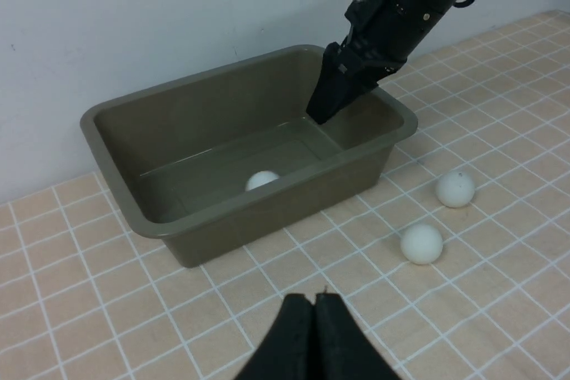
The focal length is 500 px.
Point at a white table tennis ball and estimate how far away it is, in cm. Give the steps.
Position in the image: (422, 240)
Opposite edges: (400, 244), (442, 244)
Size in pixels = 442 - 400 = 42 px
Actual size ≈ 4.0 cm
Distance from the camera = focal length · actual size / size in pixels = 500 · 4.0 / 42 = 47.6 cm
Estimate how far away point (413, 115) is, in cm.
53.3
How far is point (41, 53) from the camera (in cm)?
50.8
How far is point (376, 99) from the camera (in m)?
0.556
